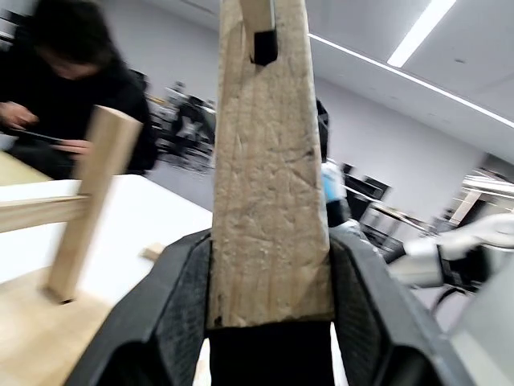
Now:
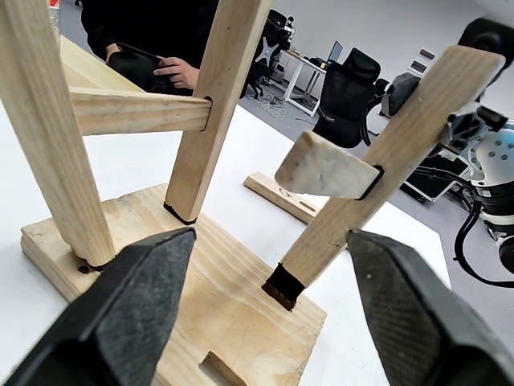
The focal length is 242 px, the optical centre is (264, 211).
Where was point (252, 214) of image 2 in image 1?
hidden
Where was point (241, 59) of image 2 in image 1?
[107, 169]
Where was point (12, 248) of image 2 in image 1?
out of view
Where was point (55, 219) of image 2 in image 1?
out of view
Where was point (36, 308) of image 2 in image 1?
out of view
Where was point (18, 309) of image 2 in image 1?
out of view
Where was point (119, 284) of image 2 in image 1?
on the gripper
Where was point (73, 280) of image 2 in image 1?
out of view
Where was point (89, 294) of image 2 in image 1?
on the gripper
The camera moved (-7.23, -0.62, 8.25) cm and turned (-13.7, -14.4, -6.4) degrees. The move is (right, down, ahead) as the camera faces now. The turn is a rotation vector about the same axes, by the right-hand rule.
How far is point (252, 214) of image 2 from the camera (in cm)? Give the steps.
Match in image 1: hidden, so can't triangulate
Depth ≈ 37.0 cm
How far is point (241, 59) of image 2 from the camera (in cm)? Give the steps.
Match in image 1: (107, 169)
Lens distortion: small
With the camera's turn undone = (107, 169) rotated by (13.7, 14.4, 6.4) degrees = (183, 101)
Disparity in x = 183 - 241 = -58 px
Pixels from centre = 183 - 264 = -81 px
Depth = (focal length × move right - pixels from centre × move ahead) / disparity = (242 × (-7.23) - (-81) × 8.25) / (-58) = (-1749.66 - (-668.25)) / (-58) = -1081.41 / (-58) = 18.6 cm
